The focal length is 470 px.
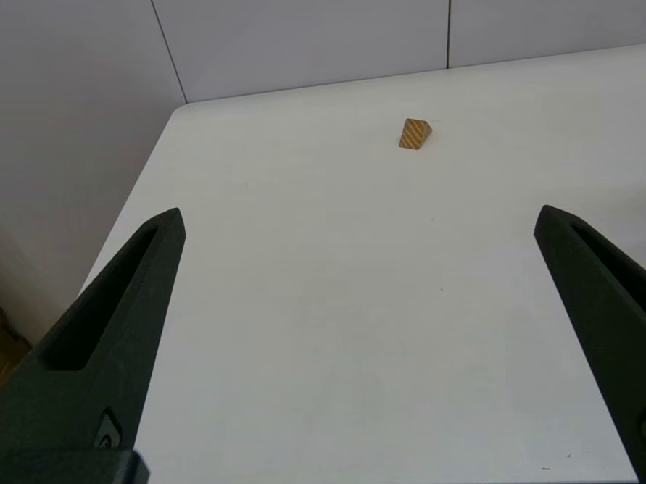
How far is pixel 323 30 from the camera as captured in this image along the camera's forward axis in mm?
659

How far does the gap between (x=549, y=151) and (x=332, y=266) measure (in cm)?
27.9

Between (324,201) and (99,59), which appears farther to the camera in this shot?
(99,59)

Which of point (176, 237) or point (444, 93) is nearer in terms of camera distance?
point (176, 237)

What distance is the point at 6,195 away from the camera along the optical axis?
0.854 metres

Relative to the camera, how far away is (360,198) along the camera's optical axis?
0.482 m

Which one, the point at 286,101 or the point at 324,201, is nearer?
the point at 324,201

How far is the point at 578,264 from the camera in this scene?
4.08 inches

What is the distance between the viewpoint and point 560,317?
33.9 cm

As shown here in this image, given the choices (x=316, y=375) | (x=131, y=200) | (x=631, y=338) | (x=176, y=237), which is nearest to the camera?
(x=631, y=338)

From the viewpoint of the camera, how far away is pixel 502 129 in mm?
546

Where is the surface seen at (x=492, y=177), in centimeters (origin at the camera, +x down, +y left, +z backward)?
(-6.6, -17.5, -47.7)

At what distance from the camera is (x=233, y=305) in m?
0.394

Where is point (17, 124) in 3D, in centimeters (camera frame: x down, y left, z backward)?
(-18.9, 49.4, -75.9)

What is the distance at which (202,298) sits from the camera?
1.328 ft

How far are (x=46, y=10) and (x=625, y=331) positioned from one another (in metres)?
0.783

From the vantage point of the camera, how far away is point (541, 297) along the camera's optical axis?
35.5 centimetres

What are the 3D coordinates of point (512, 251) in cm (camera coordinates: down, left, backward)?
(0.8, -16.2, -39.5)

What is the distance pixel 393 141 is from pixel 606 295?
482mm

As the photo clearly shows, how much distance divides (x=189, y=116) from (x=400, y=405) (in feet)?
1.779

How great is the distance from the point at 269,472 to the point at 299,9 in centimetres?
58.2

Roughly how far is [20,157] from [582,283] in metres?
0.917

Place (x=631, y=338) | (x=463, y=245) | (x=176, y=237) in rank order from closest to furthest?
(x=631, y=338) → (x=176, y=237) → (x=463, y=245)
